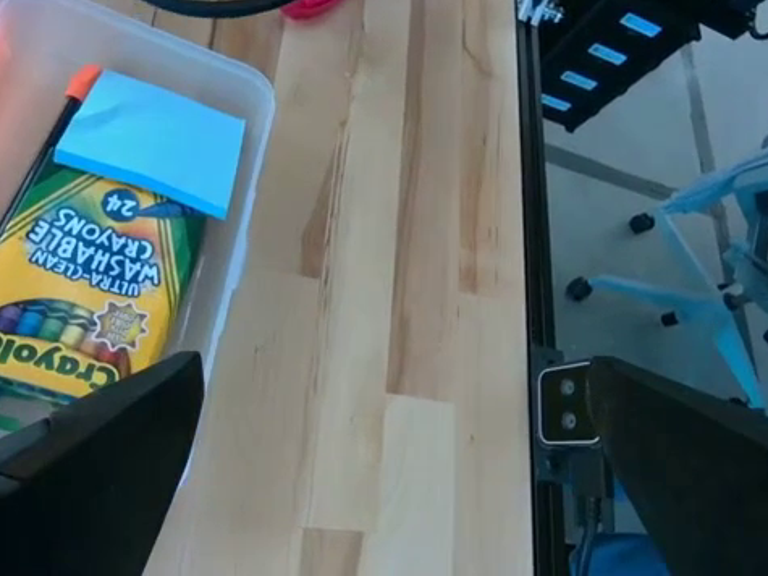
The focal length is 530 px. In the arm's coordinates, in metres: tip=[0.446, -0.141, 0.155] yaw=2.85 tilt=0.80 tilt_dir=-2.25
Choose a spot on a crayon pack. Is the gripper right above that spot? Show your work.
Crayon pack: at (57, 293)
Going straight down, the gripper lands at: (258, 446)
Offset right in the picture: about -0.092 m
Offset up in the picture: about 0.054 m
Picture right, in the arm's axes = (cos(yaw), sin(yaw)) = (cos(2.85), sin(2.85)) = (-0.958, 0.287)
Picture up, in the arm's axes = (-sin(yaw), cos(yaw)) = (-0.287, -0.958)
Move = offset right * picture right + offset up * picture up = -0.092 * (-0.958, 0.287) + 0.054 * (-0.287, -0.958) = (0.073, -0.078) m
Goal = tip + move = (0.446, -0.141) + (0.073, -0.078) = (0.519, -0.219) m
Length of the move = sqrt(0.073^2 + (-0.078)^2) = 0.107 m
Lined up (within 0.02 m)? 0.107 >= 0.02, so no
